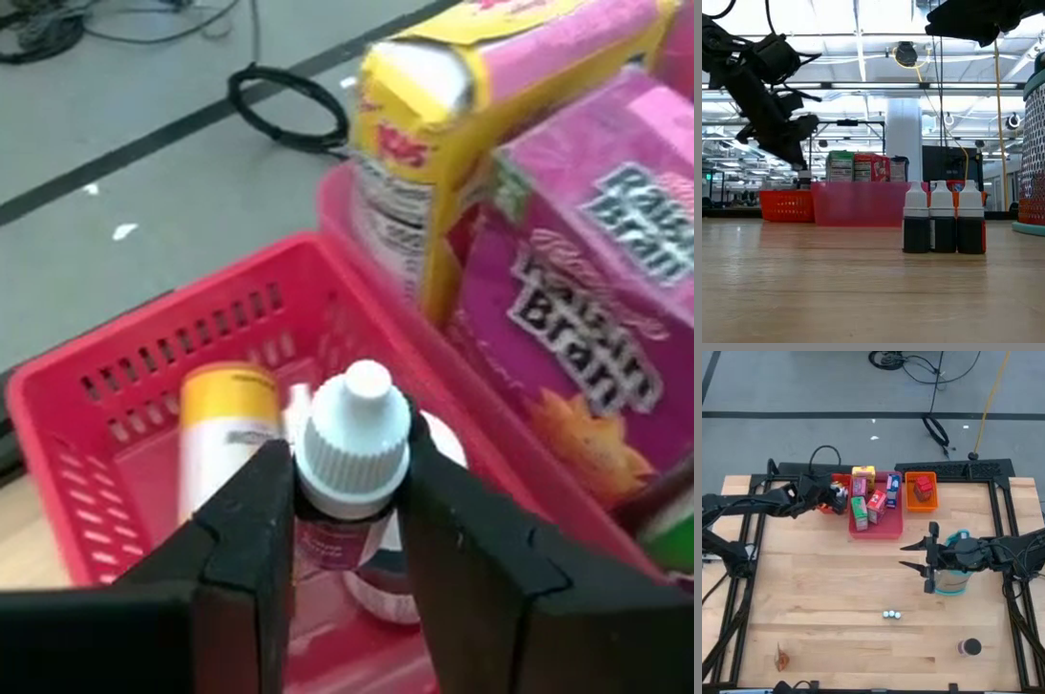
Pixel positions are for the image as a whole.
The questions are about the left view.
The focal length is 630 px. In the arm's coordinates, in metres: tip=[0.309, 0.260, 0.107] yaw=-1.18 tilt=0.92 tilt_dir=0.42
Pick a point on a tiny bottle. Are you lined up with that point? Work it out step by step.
Tiny bottle: at (351, 454)
Going straight down, the gripper lands at: (344, 462)
Gap right in the image ~ 0.000 m
Gap up in the image ~ -0.009 m
Image right, in the arm's axes = (cos(yaw), sin(yaw)) = (cos(-1.18), sin(-1.18)) = (0.381, -0.925)
Image up, in the arm's axes = (-sin(yaw), cos(yaw)) = (0.925, 0.381)
Move = gap right * image right + gap up * image up = 0.000 * (0.381, -0.925) + (-0.009) * (0.925, 0.381) = (-0.008, -0.003) m
Target = tip + move = (0.309, 0.260) + (-0.008, -0.003) = (0.301, 0.257) m
Distance to move = sqrt((-0.008)**2 + (-0.003)**2) = 0.009 m
Lined up (within 0.02 m)? 0.009 < 0.02, so yes
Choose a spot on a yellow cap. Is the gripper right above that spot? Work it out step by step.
Yellow cap: at (220, 407)
Going straight down, the gripper lands at: (344, 462)
Gap right in the image ~ -0.035 m
Gap up in the image ~ 0.050 m
Image right, in the arm's axes = (cos(yaw), sin(yaw)) = (cos(-1.18), sin(-1.18)) = (0.381, -0.925)
Image up, in the arm's axes = (-sin(yaw), cos(yaw)) = (0.925, 0.381)
Move = gap right * image right + gap up * image up = -0.035 * (0.381, -0.925) + 0.050 * (0.925, 0.381) = (0.033, 0.051) m
Target = tip + move = (0.309, 0.260) + (0.033, 0.051) = (0.342, 0.311) m
Distance to move = sqrt(0.033**2 + 0.051**2) = 0.061 m
Lined up (within 0.02 m)? 0.061 >= 0.02, so no
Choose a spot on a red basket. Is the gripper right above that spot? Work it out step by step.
Red basket: at (128, 386)
Going straight down, the gripper lands at: (344, 462)
Gap right in the image ~ -0.067 m
Gap up in the image ~ 0.061 m
Image right, in the arm's axes = (cos(yaw), sin(yaw)) = (cos(-1.18), sin(-1.18)) = (0.381, -0.925)
Image up, in the arm's axes = (-sin(yaw), cos(yaw)) = (0.925, 0.381)
Move = gap right * image right + gap up * image up = -0.067 * (0.381, -0.925) + 0.061 * (0.925, 0.381) = (0.031, 0.085) m
Target = tip + move = (0.309, 0.260) + (0.031, 0.085) = (0.340, 0.345) m
Distance to move = sqrt(0.031**2 + 0.085**2) = 0.090 m
Lined up (within 0.02 m)? 0.090 >= 0.02, so no
